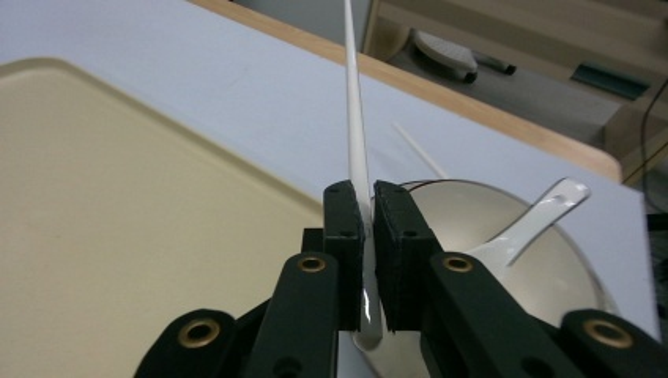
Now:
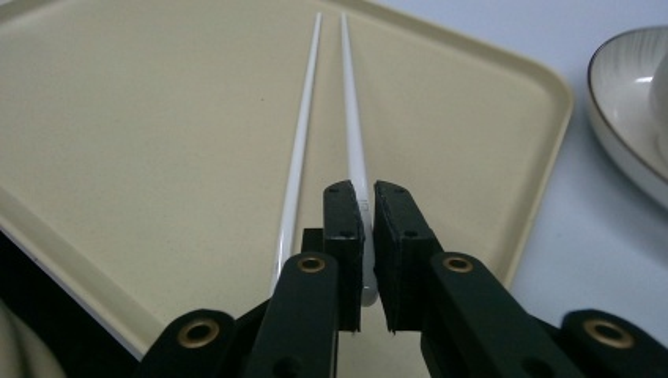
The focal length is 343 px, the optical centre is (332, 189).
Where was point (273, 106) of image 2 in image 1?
[65, 242]
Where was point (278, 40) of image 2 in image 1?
[103, 167]
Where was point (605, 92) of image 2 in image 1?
hidden
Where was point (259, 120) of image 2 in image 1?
[43, 259]
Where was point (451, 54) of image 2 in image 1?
[262, 189]
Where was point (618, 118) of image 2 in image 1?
hidden
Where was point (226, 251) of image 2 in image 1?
out of view
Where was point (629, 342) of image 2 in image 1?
on the gripper
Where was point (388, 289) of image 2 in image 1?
on the gripper
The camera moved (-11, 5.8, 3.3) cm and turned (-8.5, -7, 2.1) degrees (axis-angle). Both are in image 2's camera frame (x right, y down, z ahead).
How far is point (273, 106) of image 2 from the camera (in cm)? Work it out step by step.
Match in image 1: (65, 242)
Lens distortion: small
Corrected for the turn = (65, 242) rotated by (8.5, 7, -2.1) degrees = (131, 197)
Shift in x = 131 − 273 = -142 px
Pixels from centre = 131 − 332 = -201 px
Depth = (focal length × move right − pixels from centre × move ahead) / shift = (343 × (-11) − (-201) × 3.3) / (-142) = (-3773 − (-663.3)) / (-142) = -3109.7 / (-142) = 21.9 cm
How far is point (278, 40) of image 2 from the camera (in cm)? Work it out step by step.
Match in image 1: (103, 167)
Lens distortion: small
Corrected for the turn = (103, 167) rotated by (8.5, 7, -2.1) degrees = (154, 126)
Shift in x = 154 − 278 = -124 px
Pixels from centre = 154 − 332 = -178 px
Depth = (focal length × move right − pixels from centre × move ahead) / shift = (343 × (-11) − (-178) × 3.3) / (-124) = (-3773 − (-587.4)) / (-124) = -3185.6 / (-124) = 25.7 cm
